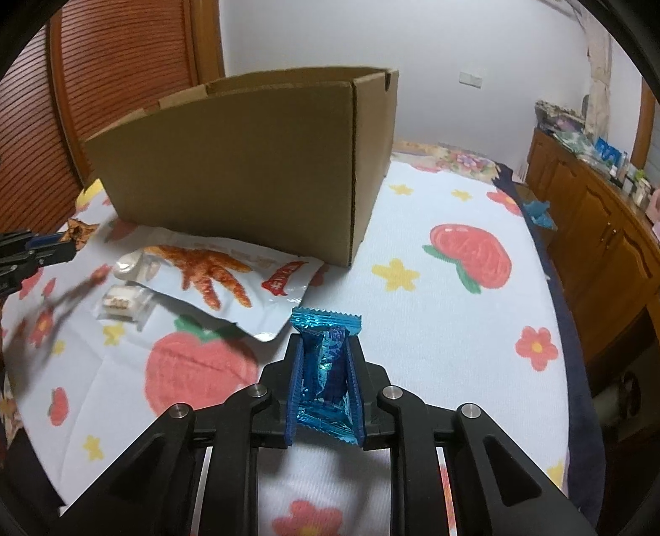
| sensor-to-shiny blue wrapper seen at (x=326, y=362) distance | 10cm |
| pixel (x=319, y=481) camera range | 9cm |
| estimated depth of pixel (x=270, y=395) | 7cm |
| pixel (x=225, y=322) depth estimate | 15cm |
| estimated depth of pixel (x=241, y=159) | 14cm |
